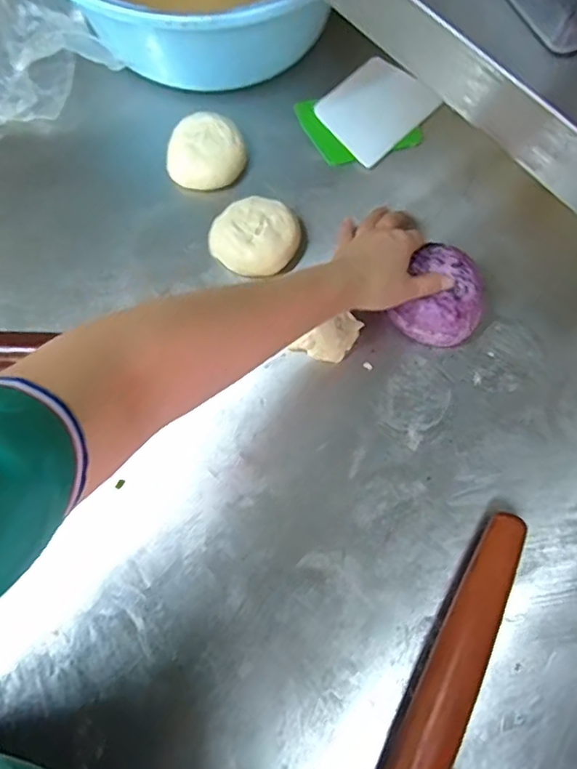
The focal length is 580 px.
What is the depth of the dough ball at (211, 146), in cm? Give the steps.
Edges: (166, 152), (247, 152)
Physical span: about 8.6 cm
Apparent span = 247 - 166 = 81 px
Distance from the camera = focal length * physical span / apparent span = 580 * 8.6 / 81 = 61.6 cm
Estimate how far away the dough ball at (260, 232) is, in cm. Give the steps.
Edges: (207, 237), (302, 237)
Physical span: about 9.6 cm
Apparent span = 302 - 207 = 95 px
Distance from the camera = focal length * physical span / apparent span = 580 * 9.6 / 95 = 58.6 cm
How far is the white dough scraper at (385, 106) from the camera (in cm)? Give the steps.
Edges: (338, 140), (411, 75)
Physical span: about 10.9 cm
Apparent span = sqrt((411 - 338)^2 + (140 - 75)^2) = 98 px
Distance from the camera = focal length * physical span / apparent span = 580 * 10.9 / 98 = 64.5 cm
